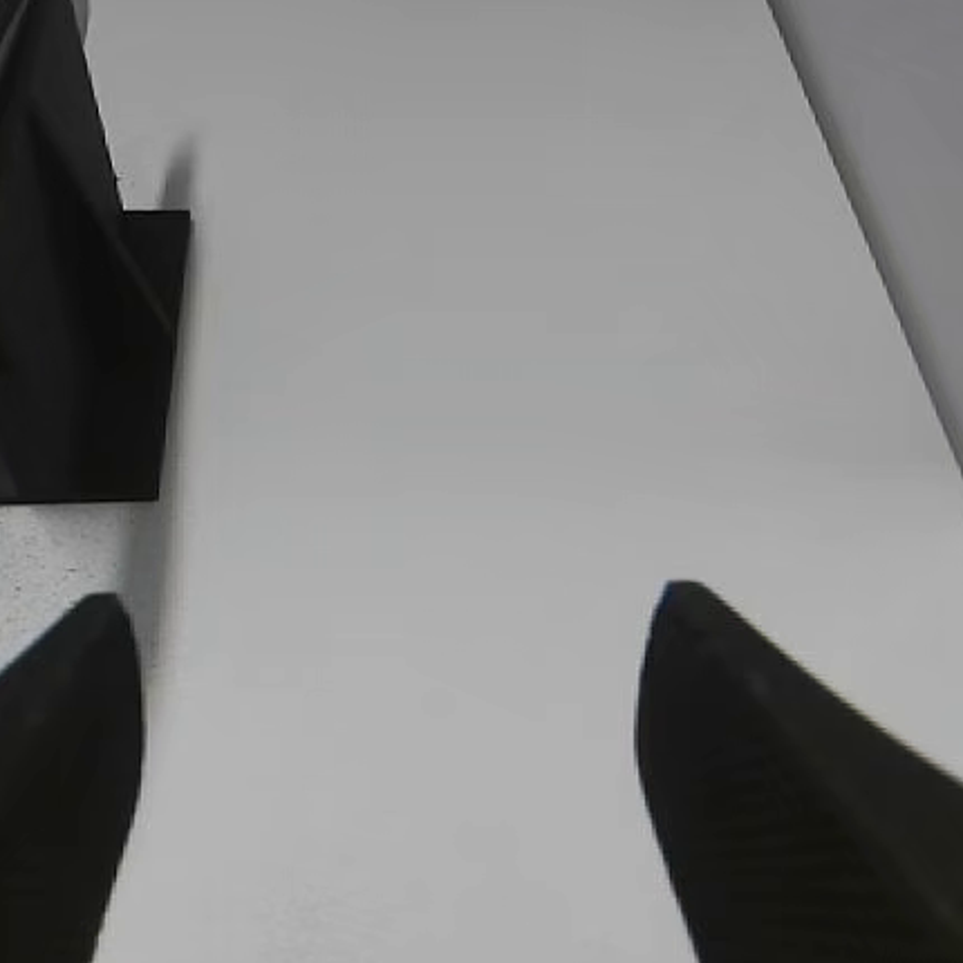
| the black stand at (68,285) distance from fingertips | 31.1 cm. |
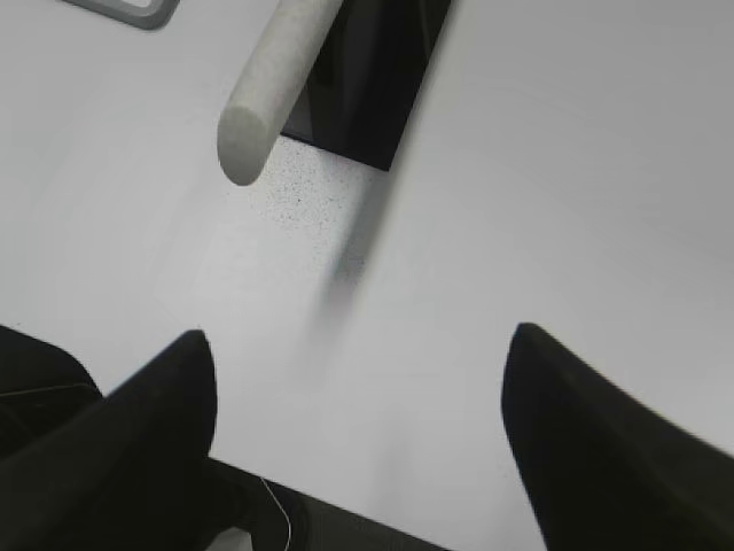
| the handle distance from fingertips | 11.5 cm. |
